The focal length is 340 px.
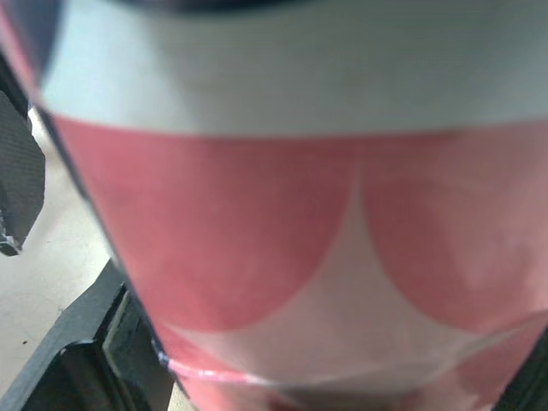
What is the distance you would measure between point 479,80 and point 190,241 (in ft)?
0.147

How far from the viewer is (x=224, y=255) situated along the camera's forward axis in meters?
0.050

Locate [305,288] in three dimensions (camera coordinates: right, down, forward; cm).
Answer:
(0.4, 1.2, 5.0)

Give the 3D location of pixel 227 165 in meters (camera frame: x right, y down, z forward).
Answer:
(-0.006, -0.005, 0.045)

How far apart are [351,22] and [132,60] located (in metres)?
0.028

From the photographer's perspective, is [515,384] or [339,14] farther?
[515,384]

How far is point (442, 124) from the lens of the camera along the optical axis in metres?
0.043

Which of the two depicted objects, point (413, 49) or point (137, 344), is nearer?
point (413, 49)

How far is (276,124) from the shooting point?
0.142 feet

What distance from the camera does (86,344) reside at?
5.7 centimetres

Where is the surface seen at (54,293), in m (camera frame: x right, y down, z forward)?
(-0.083, 0.033, 0.125)

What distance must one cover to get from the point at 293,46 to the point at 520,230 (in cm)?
4.3

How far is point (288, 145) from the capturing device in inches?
1.73

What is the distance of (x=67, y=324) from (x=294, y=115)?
2.10 inches

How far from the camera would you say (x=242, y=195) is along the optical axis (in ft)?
0.151

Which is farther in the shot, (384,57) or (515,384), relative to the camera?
(515,384)

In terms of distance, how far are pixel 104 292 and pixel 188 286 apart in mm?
22

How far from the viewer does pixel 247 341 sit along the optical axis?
5.6 cm

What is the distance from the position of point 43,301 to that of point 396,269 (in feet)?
0.424

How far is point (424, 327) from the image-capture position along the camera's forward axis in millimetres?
54

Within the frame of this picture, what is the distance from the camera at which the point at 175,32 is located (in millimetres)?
42
